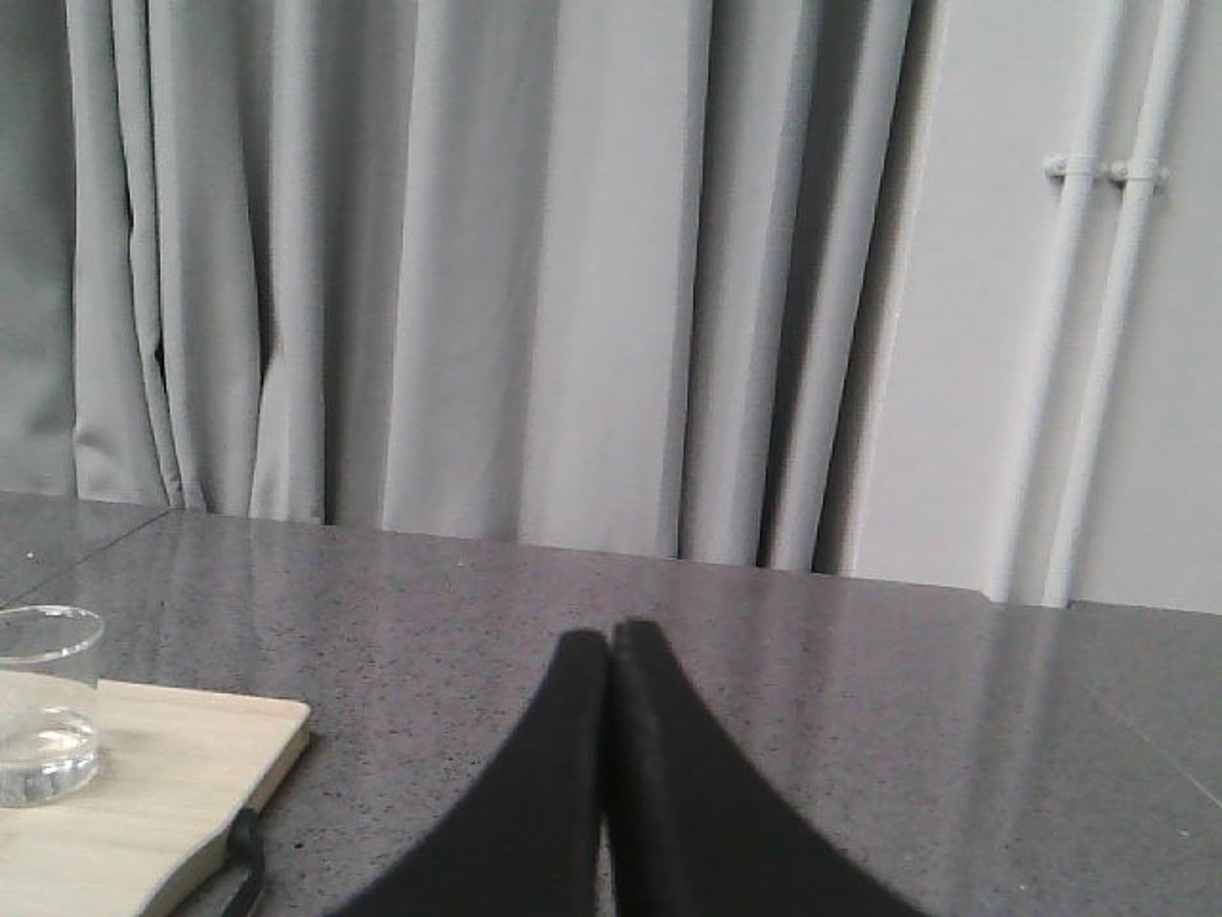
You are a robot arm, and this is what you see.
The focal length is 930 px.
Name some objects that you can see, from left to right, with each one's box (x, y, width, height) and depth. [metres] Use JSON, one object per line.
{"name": "wooden cutting board", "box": [0, 680, 309, 237], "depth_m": 0.347}
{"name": "gray curtain", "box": [0, 0, 909, 567], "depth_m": 0.777}
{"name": "clear glass cup", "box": [0, 606, 105, 202], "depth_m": 0.345}
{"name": "white pipe", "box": [983, 0, 142, 602], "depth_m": 0.718}
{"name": "white pipe", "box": [1043, 0, 147, 606], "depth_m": 0.719}

